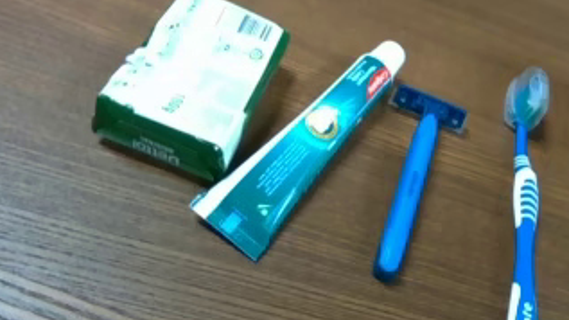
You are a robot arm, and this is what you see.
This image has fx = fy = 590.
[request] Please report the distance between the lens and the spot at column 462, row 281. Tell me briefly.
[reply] 25.1 centimeters from the camera.
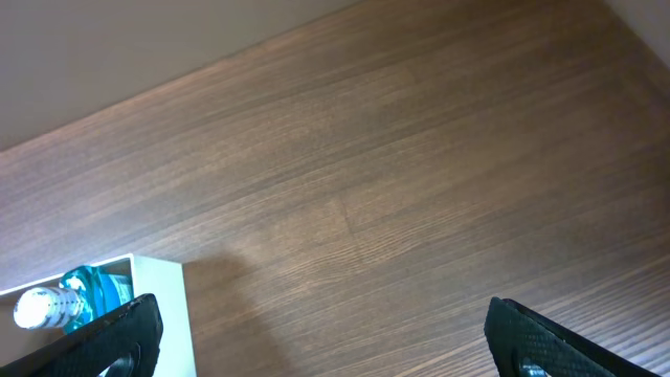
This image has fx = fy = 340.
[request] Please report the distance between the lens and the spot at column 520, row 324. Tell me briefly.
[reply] 8.0 centimeters from the camera.
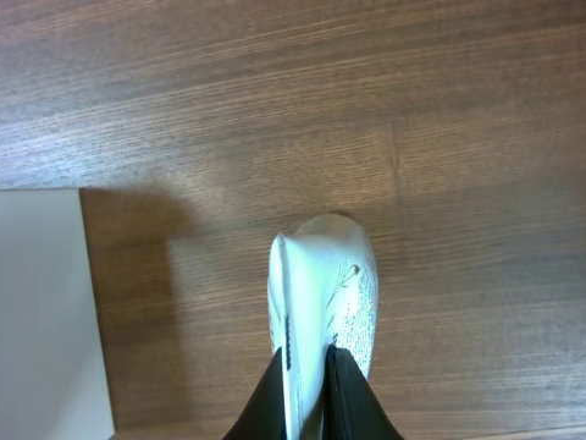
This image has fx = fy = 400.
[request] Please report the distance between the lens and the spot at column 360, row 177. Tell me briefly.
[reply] 25.9 centimeters from the camera.
